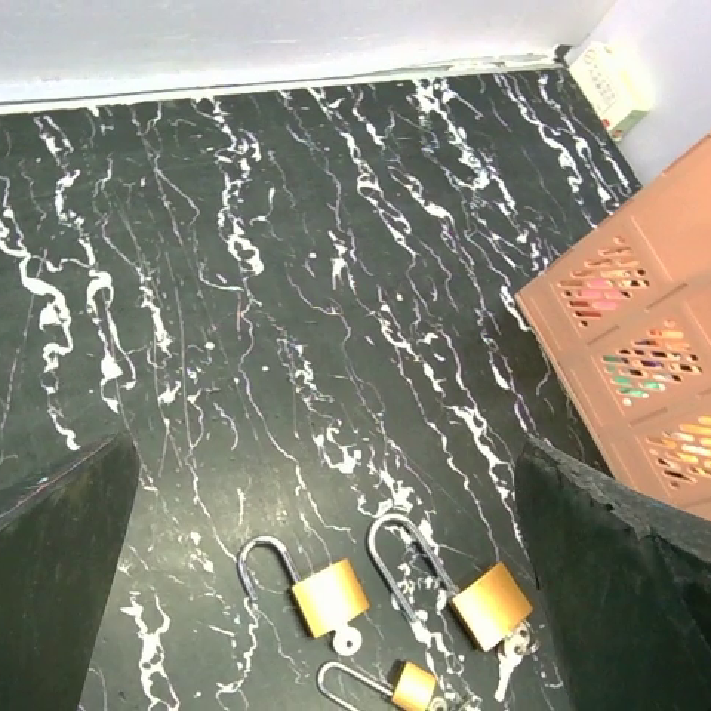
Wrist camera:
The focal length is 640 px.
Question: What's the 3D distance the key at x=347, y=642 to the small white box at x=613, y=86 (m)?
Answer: 0.74 metres

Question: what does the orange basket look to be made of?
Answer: Molded plastic

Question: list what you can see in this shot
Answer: Some open brass-colored locks with keys, an orange basket with colorful items inside, a small white box, a black surface with white veining, and dark gripper fingers at the edges.

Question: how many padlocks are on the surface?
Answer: There are three padlocks.

